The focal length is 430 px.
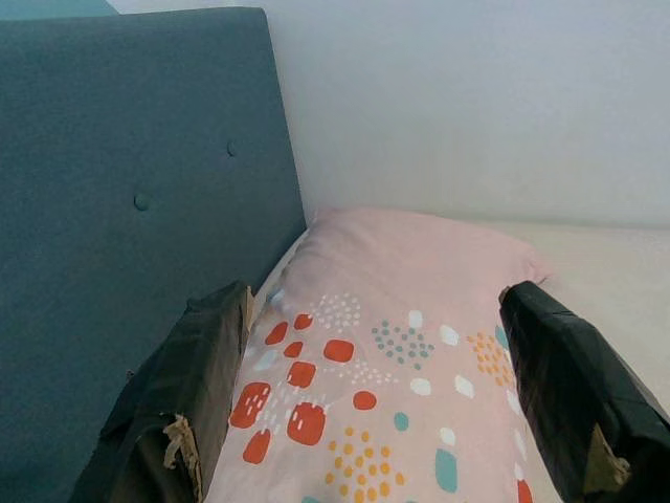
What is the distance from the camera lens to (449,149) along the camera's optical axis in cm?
82.9

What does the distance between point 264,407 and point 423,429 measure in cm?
13.6

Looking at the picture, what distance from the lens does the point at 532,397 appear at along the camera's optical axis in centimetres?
8.8

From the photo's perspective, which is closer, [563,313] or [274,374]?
[563,313]

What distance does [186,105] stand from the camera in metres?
0.608

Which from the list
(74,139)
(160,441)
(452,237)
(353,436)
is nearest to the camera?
(160,441)

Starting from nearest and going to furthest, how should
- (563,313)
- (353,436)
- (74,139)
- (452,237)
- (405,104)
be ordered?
(563,313), (353,436), (74,139), (452,237), (405,104)

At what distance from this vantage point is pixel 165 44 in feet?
1.860

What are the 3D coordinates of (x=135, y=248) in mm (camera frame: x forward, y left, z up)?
(534, 247, -5)

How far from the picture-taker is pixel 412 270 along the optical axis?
516 millimetres

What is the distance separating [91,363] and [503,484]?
0.433 metres

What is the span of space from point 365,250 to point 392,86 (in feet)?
1.299

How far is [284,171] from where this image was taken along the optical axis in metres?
0.886

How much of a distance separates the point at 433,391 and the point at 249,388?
16.7 centimetres

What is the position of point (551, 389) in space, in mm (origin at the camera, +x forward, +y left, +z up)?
(80, -41, -27)

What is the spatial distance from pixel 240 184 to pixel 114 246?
0.279 metres

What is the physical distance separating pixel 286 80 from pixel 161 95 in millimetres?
351

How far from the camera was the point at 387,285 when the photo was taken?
19.42 inches

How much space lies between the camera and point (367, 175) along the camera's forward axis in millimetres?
910

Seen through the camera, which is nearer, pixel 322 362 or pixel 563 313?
pixel 563 313

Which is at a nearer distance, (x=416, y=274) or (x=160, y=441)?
(x=160, y=441)

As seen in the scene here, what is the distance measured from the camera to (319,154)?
0.922 metres

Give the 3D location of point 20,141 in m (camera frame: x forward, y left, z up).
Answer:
(0.398, 0.291, 0.096)
